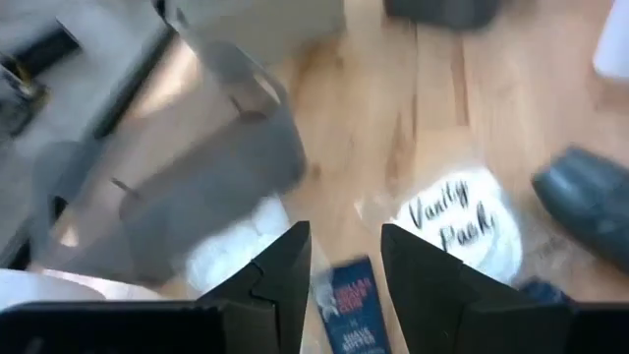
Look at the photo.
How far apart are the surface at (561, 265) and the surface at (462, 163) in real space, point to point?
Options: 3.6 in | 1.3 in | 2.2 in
3.6 in
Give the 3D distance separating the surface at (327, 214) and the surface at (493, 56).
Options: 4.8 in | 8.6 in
8.6 in
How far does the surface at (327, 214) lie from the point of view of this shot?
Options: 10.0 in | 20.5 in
10.0 in
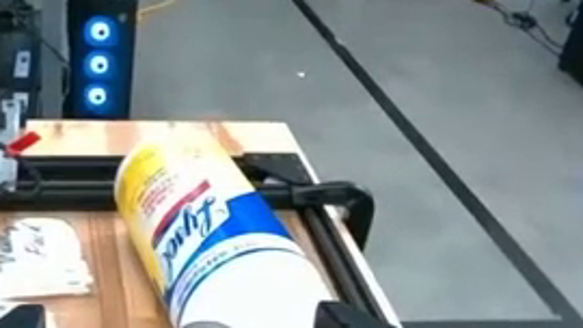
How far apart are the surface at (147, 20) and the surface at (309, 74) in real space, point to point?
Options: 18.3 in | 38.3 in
38.3 in
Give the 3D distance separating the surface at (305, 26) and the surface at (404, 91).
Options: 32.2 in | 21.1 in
32.2 in
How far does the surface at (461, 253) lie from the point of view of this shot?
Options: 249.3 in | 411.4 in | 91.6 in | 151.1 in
91.6 in
